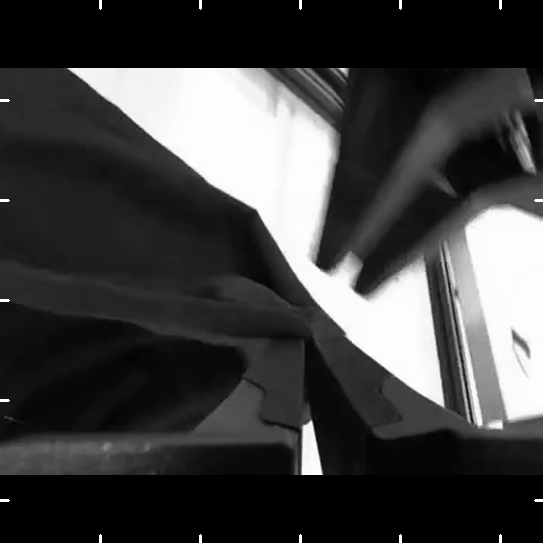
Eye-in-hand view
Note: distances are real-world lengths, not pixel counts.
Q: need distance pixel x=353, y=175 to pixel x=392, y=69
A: 3.3 cm
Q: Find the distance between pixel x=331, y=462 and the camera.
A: 7.8 cm
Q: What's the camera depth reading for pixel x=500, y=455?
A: 3.4 cm
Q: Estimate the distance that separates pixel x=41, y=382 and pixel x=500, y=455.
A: 19.6 cm
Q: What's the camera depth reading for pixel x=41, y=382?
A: 18.5 cm
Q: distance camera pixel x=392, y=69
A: 13.2 cm
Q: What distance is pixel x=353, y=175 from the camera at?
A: 14.4 cm
